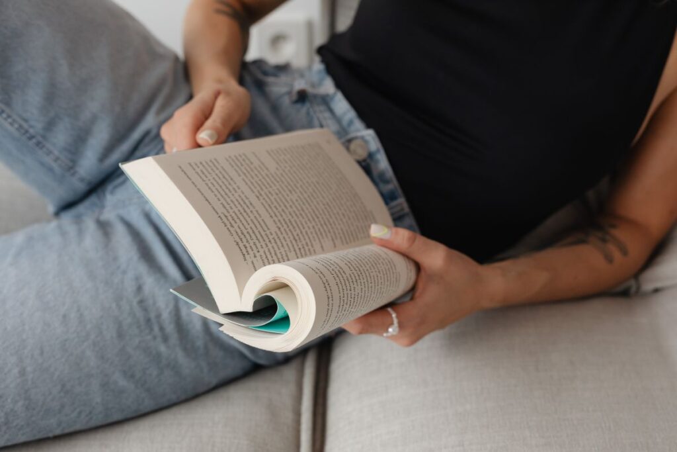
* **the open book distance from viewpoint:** 70.2 cm
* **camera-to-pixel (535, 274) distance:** 86.4 cm
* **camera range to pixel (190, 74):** 94.6 cm
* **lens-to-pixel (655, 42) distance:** 84.8 cm
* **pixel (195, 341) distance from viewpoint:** 81.7 cm
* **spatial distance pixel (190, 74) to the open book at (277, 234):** 32.9 cm
